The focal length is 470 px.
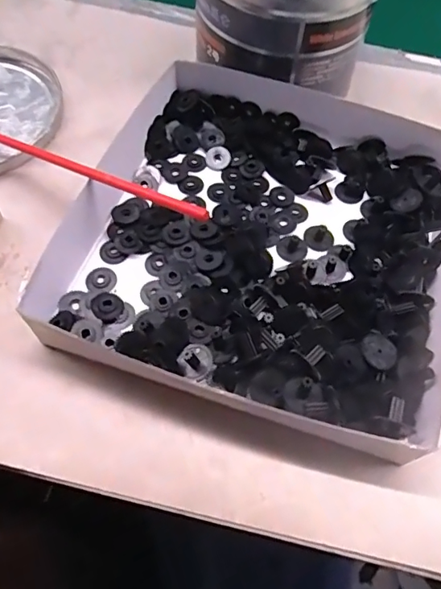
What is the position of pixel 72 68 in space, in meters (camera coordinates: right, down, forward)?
(-0.118, -0.182, 0.363)

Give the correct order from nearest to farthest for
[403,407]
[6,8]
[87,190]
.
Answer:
[403,407]
[87,190]
[6,8]

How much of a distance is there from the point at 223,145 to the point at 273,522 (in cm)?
23.3

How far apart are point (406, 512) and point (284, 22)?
0.28 metres

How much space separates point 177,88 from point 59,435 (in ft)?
0.77

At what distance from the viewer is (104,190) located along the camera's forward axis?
27.9cm

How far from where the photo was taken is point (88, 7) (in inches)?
15.40

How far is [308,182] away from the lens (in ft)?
1.02

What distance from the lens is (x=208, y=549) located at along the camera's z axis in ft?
1.56

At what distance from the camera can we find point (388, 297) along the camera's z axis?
0.26 meters

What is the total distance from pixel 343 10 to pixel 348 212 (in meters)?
0.13

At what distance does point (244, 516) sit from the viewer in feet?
0.75

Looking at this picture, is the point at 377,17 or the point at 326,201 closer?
the point at 326,201

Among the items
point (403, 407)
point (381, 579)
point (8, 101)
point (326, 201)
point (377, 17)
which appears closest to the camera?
point (403, 407)

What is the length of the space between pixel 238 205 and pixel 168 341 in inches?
4.03

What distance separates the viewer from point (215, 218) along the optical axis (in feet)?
0.95

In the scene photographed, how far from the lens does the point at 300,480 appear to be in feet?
0.78

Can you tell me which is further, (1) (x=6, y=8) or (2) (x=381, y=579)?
(2) (x=381, y=579)

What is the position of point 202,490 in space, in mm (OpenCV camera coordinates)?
(-8, 92, 234)

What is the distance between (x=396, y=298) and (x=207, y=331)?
109 millimetres

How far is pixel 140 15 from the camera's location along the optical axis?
1.301ft

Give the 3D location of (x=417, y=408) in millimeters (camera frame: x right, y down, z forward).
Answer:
(96, 55, 230)

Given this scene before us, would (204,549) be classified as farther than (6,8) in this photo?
Yes
